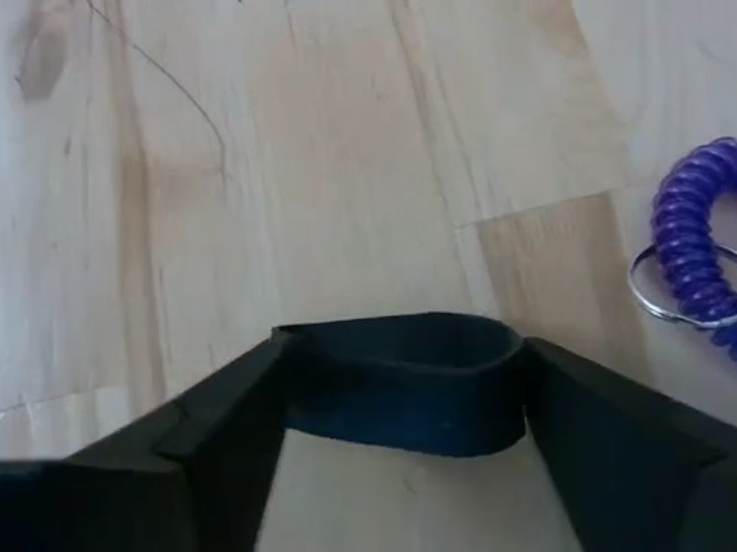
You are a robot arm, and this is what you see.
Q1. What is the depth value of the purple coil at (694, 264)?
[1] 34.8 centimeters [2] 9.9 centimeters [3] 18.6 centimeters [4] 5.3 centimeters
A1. 2

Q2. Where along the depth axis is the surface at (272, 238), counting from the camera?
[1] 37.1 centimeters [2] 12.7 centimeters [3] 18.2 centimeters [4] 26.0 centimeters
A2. 2

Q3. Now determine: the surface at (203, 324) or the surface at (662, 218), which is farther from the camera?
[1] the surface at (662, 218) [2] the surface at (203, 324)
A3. 2

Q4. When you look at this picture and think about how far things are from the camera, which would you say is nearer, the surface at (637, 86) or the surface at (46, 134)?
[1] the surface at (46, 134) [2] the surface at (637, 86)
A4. 2

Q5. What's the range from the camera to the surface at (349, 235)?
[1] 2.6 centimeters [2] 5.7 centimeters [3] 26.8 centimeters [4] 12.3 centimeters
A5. 4

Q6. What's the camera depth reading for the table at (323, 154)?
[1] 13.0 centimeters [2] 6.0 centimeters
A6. 1

